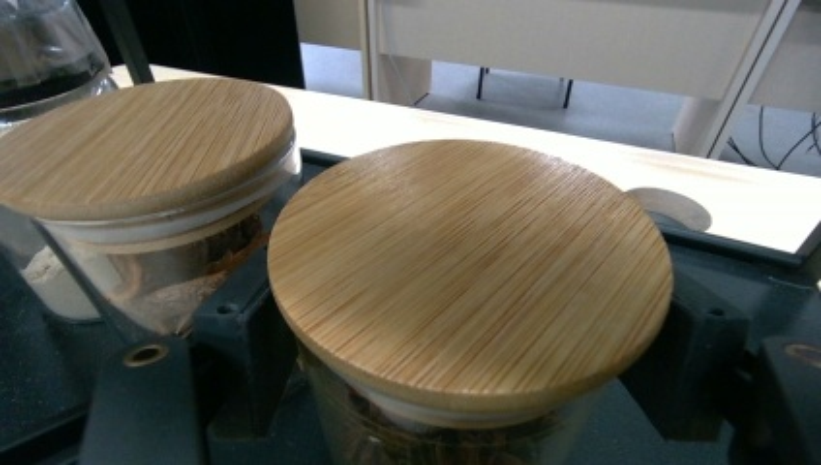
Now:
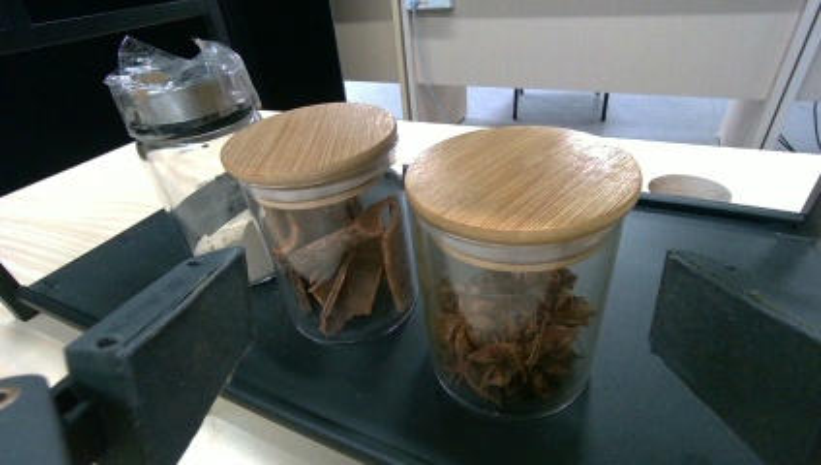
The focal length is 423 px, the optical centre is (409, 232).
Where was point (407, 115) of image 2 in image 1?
[367, 86]
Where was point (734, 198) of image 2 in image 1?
[715, 222]
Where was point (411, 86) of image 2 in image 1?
[373, 55]
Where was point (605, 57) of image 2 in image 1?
[573, 42]
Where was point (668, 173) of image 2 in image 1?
[643, 185]
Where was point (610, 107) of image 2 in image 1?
[573, 94]
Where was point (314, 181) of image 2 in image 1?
[127, 218]
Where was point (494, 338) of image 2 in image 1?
out of view
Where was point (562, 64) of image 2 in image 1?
[530, 46]
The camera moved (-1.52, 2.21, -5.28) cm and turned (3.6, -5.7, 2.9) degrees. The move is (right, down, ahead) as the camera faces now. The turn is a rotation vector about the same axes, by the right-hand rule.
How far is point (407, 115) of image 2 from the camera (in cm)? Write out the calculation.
In image 1: (367, 86)
Lens distortion: small
Without the rotation = (367, 86) rotated by (-3.6, 5.7, -2.9) degrees = (403, 117)
Parallax in x = 403 − 407 = -4 px, too small to triangulate
Estimated depth ≈ 173.0 cm
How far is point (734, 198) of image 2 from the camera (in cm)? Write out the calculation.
In image 1: (715, 222)
Lens distortion: small
Without the rotation = (715, 222) rotated by (-3.6, 5.7, -2.9) degrees = (784, 231)
Parallax in x = 784 − 734 = 50 px
Pixels from centre = 784 − 409 = 375 px
Depth = (focal length × move right − pixels from centre × move ahead) ÷ parallax = (423 × (-1.52) − 375 × (-5.28)) ÷ 50 = (-642.96 − (-1980)) ÷ 50 = 1337.04 ÷ 50 = 26.7 cm
